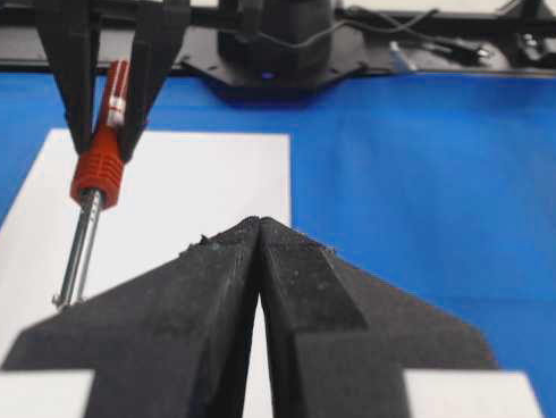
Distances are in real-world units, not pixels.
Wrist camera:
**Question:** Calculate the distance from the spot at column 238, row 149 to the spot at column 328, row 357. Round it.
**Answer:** Roughly 46 centimetres.

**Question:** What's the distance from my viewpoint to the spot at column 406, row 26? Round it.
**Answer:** Roughly 69 centimetres.

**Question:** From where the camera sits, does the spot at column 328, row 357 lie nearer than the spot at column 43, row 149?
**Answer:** Yes.

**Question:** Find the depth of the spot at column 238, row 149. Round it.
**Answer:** Roughly 52 centimetres.

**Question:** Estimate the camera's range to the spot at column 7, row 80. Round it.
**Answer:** Roughly 61 centimetres.

